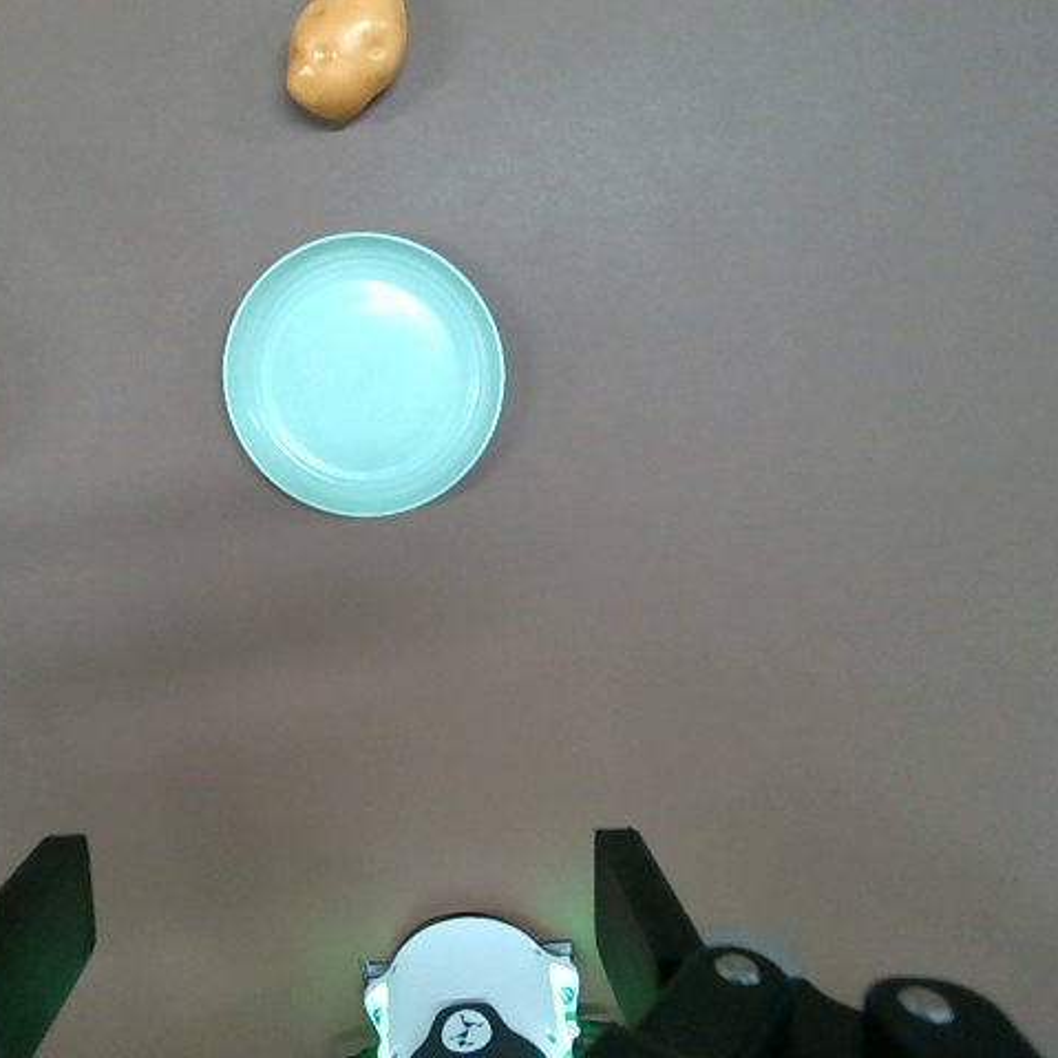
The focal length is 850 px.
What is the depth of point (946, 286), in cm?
59.9
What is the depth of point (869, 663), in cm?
67.3
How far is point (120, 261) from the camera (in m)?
0.605
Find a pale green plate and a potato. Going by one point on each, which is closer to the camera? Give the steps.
Pale green plate: pixel (365, 376), depth ≈ 61.3 cm
Potato: pixel (347, 54), depth ≈ 52.1 cm
Compare the depths: 52.1 < 61.3
Closer: potato
